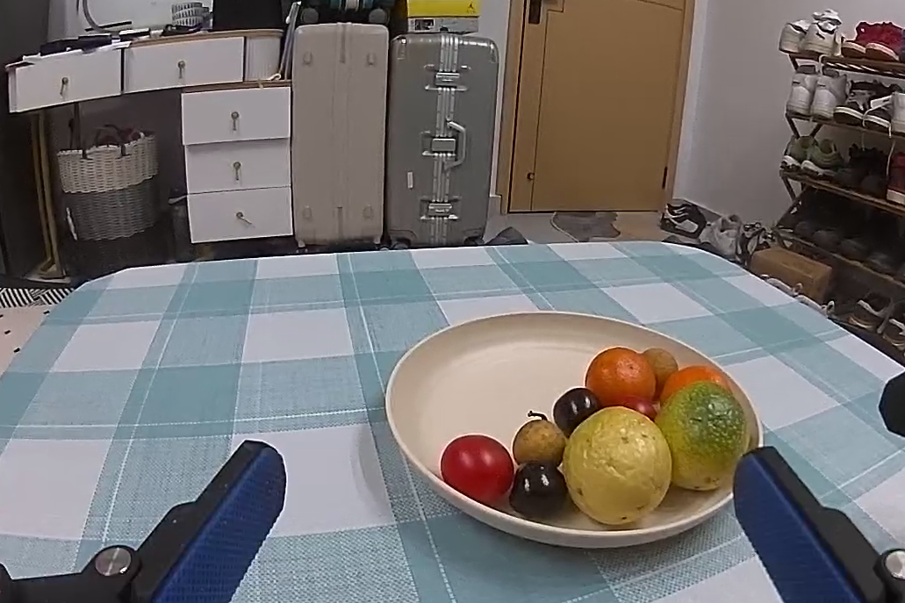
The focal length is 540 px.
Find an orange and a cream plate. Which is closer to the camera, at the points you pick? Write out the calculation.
Orange: pixel (618, 376), depth ≈ 28.0 cm
Cream plate: pixel (477, 376), depth ≈ 32.1 cm
Compare the depths: 28.0 < 32.1
Answer: orange
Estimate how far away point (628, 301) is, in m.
0.463
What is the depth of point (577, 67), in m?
2.212
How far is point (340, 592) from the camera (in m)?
0.177
